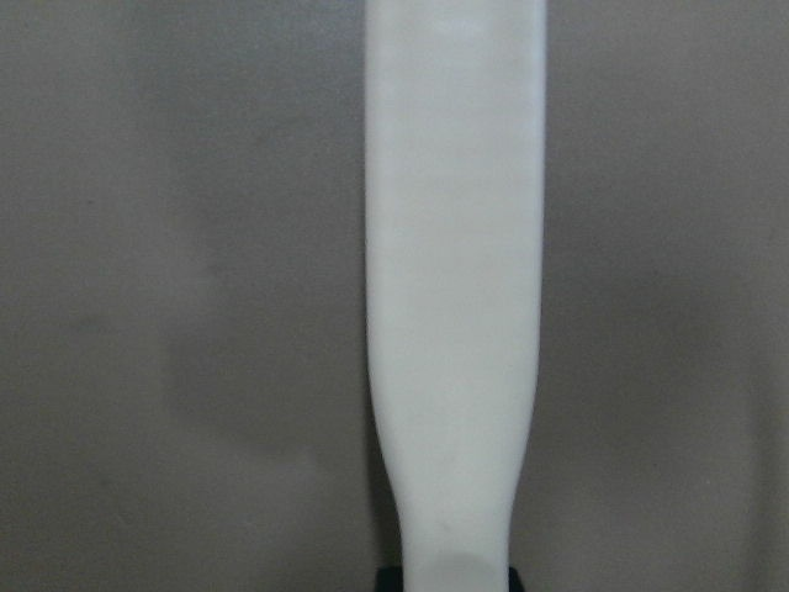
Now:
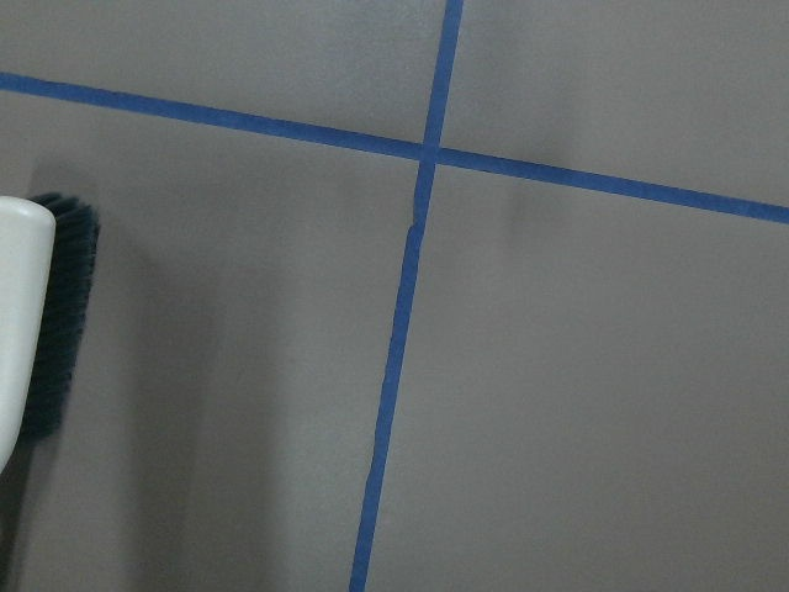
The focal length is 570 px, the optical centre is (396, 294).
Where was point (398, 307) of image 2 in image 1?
out of view
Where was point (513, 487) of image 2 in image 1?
out of view
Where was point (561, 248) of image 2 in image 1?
out of view
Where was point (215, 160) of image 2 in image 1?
out of view
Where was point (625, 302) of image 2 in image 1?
out of view
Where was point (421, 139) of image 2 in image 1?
out of view
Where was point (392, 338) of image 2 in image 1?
out of view
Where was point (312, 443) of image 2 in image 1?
out of view
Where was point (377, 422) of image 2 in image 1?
out of view
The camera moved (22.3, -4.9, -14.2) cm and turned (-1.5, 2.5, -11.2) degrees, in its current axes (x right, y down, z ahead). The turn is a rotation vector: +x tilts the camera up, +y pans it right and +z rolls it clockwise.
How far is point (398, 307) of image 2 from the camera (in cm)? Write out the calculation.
Same point in image 1: out of view, so can't triangulate
Depth ≈ 35.1 cm
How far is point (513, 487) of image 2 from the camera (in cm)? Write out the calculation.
Same point in image 1: out of view, so can't triangulate
Depth ≈ 36.3 cm
